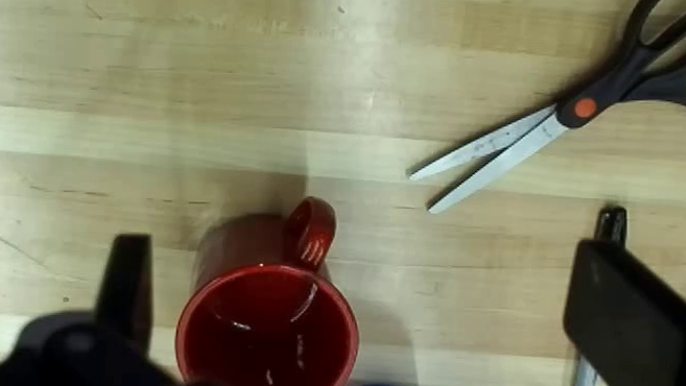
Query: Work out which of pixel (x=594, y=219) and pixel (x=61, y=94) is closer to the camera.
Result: pixel (x=61, y=94)
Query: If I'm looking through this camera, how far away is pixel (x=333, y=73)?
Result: 42.4 centimeters
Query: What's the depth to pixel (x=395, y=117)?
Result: 43.7 centimeters
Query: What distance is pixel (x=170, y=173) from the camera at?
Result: 43.0 centimeters
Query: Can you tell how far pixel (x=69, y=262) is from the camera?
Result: 43.9 centimeters
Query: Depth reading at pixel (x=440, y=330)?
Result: 48.5 centimeters
